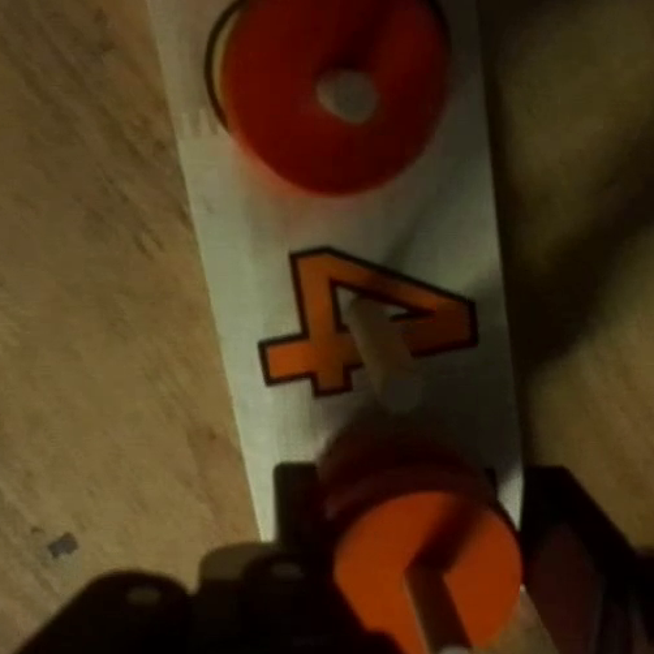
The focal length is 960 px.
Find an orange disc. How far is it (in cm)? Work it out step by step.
Position in the image: (332, 72)
Edges: (229, 37), (440, 114)
Apparent size = √((440 - 229)² + (114 - 37)²) = 225 px
True size ≈ 3.6 cm
Distance from the camera = focal length · true size / apparent size = 960 · 3.6 / 225 = 15.4 cm
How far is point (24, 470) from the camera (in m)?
0.193
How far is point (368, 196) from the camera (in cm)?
16.6
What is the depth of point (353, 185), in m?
0.158
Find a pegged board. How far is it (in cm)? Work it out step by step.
Position in the image: (396, 244)
Edges: (197, 235), (494, 204)
Apparent size = √((494 - 197)² + (235 - 204)²) = 299 px
True size ≈ 5.3 cm
Distance from the camera = focal length · true size / apparent size = 960 · 5.3 / 299 = 17.0 cm
